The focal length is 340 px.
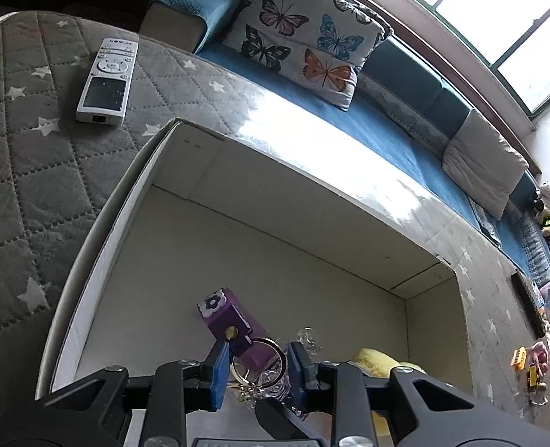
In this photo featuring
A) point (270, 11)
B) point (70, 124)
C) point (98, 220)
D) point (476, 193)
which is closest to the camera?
point (98, 220)

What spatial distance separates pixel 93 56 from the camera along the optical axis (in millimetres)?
310

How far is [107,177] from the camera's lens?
23.1 cm

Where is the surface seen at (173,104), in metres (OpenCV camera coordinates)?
(-0.102, -0.126, 0.322)

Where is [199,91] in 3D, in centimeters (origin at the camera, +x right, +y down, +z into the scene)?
(-8.3, -15.3, 35.6)

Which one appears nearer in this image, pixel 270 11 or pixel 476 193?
pixel 270 11

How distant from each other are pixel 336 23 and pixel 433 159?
91.3 centimetres

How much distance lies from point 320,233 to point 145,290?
0.139m

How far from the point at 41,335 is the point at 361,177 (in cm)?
38.4

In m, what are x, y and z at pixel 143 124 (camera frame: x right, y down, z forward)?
(-0.119, -0.094, 0.283)

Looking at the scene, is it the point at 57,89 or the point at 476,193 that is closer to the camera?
the point at 57,89

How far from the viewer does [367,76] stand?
5.169 ft

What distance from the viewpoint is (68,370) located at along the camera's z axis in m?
0.109

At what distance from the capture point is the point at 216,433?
16.1 cm

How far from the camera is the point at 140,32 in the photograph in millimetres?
894

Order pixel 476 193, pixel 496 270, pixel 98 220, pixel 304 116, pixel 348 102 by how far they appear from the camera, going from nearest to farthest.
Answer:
pixel 98 220 → pixel 304 116 → pixel 496 270 → pixel 348 102 → pixel 476 193

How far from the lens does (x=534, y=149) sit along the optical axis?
217.5 centimetres

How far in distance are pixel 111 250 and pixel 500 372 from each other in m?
0.497

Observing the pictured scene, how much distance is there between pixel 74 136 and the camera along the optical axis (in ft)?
0.777

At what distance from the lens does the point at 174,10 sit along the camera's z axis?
0.846 metres

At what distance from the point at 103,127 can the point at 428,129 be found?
72.47 inches

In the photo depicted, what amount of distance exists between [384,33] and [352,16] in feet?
0.587

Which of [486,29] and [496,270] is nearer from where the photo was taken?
[496,270]
